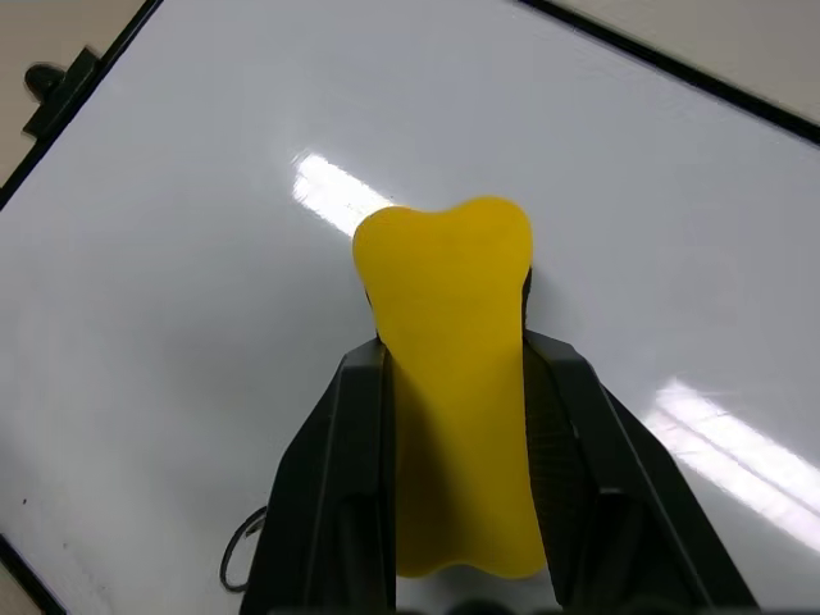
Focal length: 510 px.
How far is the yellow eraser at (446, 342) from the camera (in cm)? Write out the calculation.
Real size ≈ 6.5 cm
Opposite edges: (441, 212), (455, 564)
Size in the image = √((455 − 441)² + (564 − 212)²) = 352 px
Depth = focal length × real size / size in the image = 510 × 6.5 / 352 = 9.4 cm
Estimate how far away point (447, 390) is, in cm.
9.1
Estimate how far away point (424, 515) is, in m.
0.090
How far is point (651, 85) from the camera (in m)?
0.130
